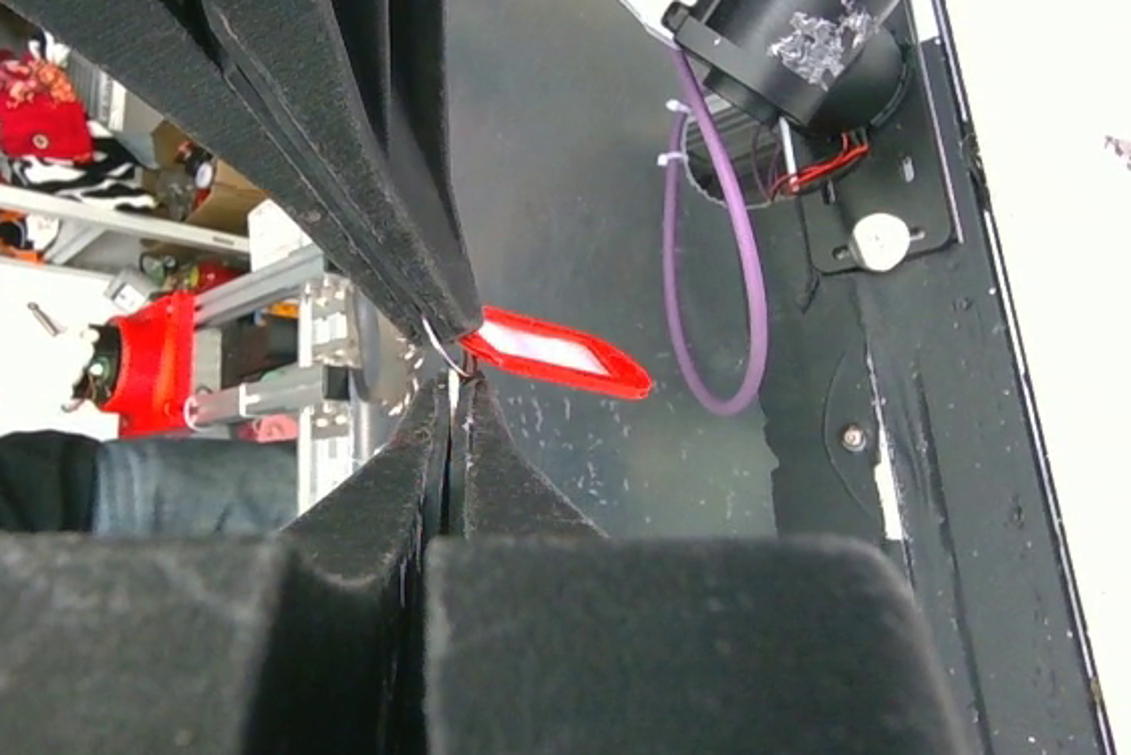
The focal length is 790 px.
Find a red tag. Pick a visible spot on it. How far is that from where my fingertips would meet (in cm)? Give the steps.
Where the fingertips would meet: pixel (460, 395), depth ≈ 14.9 cm
Red tag: pixel (520, 345), depth ≈ 14.3 cm
Ahead = object depth - fingertip depth = 14.3 - 14.9 = -0.6 cm
Right of the fingertips ≈ 1.1 cm
Down from the fingertips ≈ -1.0 cm
Total distance = √(ahead² + right² + down²) = √((-0.6)² + 1.1² + (-1.0)²) = 1.6 cm
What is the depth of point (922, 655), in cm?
3.1
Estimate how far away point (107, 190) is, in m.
1.789
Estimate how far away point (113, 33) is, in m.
0.100
